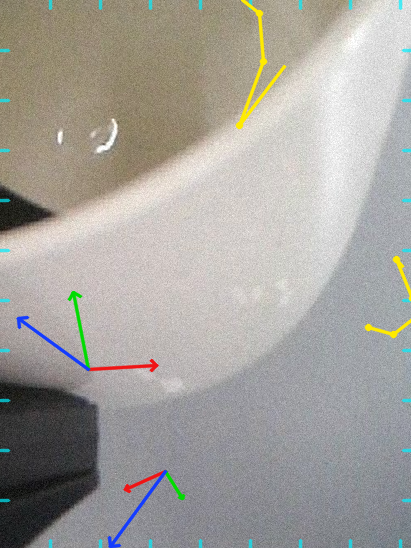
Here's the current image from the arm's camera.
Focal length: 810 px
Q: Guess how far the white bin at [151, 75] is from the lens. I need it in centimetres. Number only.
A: 19.3
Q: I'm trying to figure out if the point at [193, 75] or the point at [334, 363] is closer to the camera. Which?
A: point at [193, 75]
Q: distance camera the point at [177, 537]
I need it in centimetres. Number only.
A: 119.6
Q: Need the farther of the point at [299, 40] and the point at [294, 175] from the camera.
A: point at [299, 40]
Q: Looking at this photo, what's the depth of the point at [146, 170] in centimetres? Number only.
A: 18.9
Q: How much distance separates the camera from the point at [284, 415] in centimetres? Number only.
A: 136.3
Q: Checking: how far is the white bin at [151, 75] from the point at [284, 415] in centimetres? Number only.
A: 121.2
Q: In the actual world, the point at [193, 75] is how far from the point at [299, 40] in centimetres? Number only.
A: 2.6
